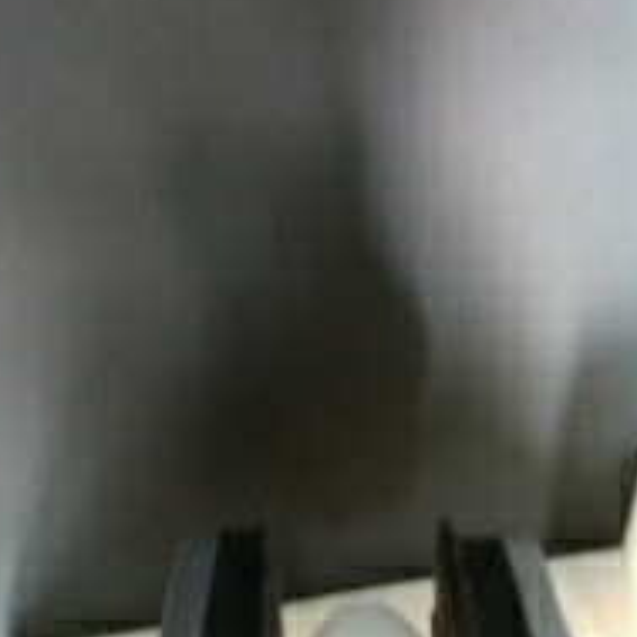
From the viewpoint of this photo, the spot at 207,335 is 0.079 m away.
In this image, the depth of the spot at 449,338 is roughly 0.085 m.
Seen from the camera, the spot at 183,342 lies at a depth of 0.079 m.
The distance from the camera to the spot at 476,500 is 0.100 m.
